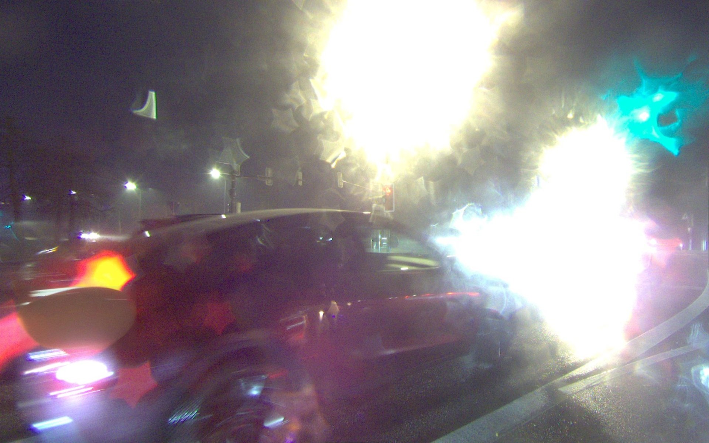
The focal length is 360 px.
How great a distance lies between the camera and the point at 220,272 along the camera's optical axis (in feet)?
11.8

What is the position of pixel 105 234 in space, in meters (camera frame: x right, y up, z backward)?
(-1.49, -0.06, -2.15)

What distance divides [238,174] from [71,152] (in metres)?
17.8

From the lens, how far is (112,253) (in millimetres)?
2017

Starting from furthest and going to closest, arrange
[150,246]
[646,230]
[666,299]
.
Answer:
[646,230] → [666,299] → [150,246]

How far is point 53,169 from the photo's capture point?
27084 millimetres

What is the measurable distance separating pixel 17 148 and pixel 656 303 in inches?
1344

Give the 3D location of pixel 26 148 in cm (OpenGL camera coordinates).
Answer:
(-2096, 458, -2306)

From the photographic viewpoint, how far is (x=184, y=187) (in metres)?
70.9

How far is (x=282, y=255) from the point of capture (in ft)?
11.9

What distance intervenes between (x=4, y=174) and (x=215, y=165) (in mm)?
14629

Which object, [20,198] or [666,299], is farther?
[20,198]

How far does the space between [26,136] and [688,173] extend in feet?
238

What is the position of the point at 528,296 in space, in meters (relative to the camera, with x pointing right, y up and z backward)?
(3.58, -1.46, -7.60)

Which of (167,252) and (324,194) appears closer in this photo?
(167,252)

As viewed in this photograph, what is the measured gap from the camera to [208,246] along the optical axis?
2277mm

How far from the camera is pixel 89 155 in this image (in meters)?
31.9

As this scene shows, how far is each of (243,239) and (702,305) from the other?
8747 mm

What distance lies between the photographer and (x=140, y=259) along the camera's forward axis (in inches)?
80.8

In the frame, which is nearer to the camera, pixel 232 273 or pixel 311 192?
pixel 232 273

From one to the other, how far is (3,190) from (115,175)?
10.1 m

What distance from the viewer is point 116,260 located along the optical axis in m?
2.00

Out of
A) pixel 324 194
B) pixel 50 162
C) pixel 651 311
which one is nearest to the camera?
pixel 651 311
